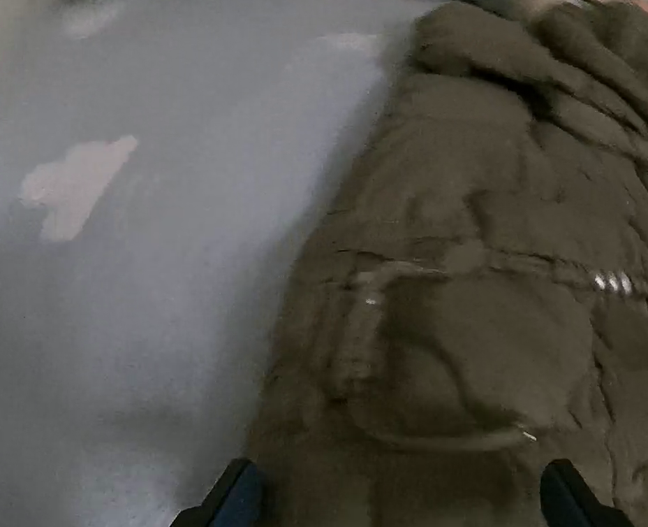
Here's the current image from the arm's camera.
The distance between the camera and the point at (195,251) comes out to 8.6 in.
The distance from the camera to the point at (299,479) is 4.2 in.
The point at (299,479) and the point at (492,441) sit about 2.3 in from each other.
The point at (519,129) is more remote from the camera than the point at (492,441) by 5.6 in.
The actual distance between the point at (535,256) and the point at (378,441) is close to 4.8 in.
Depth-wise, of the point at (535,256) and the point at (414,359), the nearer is the point at (414,359).
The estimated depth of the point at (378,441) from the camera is 4.5 in.
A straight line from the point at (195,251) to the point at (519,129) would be 8.3 in long.
